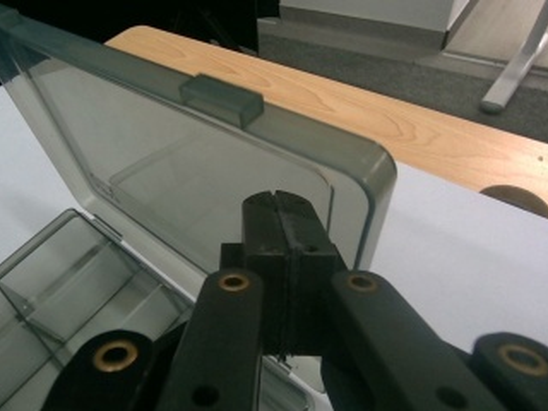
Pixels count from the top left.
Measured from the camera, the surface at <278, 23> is 178.2 cm away.
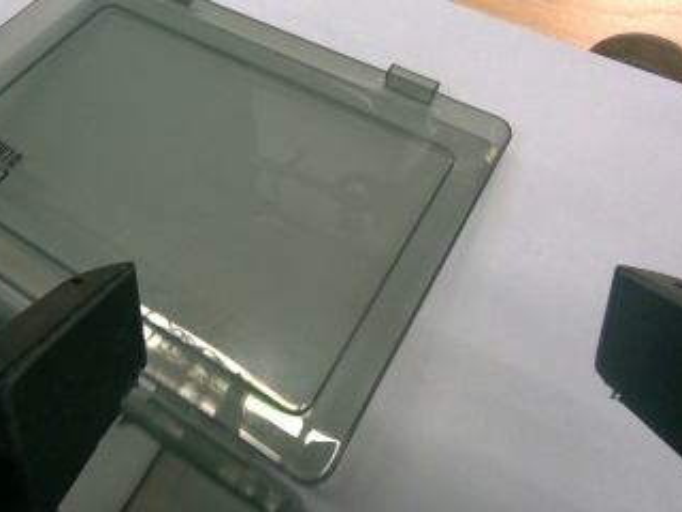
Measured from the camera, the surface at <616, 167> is 17.1 cm away.
